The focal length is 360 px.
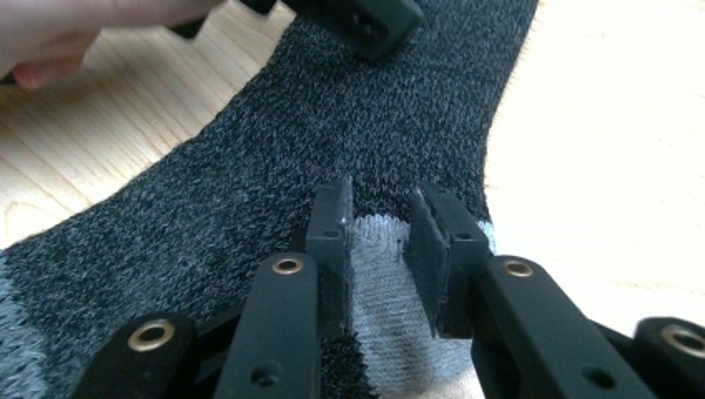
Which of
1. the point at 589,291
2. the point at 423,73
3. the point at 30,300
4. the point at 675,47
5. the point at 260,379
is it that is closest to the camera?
the point at 260,379

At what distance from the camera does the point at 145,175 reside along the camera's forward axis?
10.5cm

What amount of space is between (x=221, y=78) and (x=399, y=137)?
0.082 meters

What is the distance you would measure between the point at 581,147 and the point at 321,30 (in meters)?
0.113

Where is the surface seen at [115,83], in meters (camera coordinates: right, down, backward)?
(-0.096, -0.047, -0.146)

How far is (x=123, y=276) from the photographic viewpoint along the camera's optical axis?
90mm

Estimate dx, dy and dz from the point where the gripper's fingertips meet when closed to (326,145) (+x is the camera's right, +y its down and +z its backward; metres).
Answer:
(-0.017, -0.023, -0.001)

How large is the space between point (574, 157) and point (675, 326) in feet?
0.304

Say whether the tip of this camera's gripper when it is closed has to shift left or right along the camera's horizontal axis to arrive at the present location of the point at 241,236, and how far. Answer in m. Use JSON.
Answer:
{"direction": "left", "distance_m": 0.038}

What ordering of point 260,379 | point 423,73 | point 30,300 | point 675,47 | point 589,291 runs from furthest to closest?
point 675,47
point 423,73
point 589,291
point 30,300
point 260,379

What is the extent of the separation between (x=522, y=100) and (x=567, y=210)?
5.0 centimetres

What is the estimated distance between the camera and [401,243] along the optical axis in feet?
0.317

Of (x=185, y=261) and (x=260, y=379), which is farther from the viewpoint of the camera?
(x=185, y=261)

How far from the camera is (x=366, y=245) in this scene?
3.79 inches

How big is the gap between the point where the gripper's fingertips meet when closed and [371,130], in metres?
0.030

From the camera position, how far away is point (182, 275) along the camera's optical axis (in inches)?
3.53

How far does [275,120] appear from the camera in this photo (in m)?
0.120

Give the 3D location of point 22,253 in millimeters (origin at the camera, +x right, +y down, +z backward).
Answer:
(-84, 14, -91)

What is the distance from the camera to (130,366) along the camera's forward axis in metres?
0.047

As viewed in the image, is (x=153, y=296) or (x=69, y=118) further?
(x=69, y=118)

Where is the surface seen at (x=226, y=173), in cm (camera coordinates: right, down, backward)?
(-3.7, -0.7, -10.6)

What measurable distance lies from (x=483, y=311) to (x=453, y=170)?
5.3 centimetres

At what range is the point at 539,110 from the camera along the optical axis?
0.145 m

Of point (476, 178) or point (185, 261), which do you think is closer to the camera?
point (185, 261)

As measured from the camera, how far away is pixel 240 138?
11.4 cm

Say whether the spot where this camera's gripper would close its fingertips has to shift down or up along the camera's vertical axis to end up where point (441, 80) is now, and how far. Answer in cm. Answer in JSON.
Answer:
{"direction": "up", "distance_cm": 5.1}

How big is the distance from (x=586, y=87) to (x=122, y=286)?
18.2 centimetres
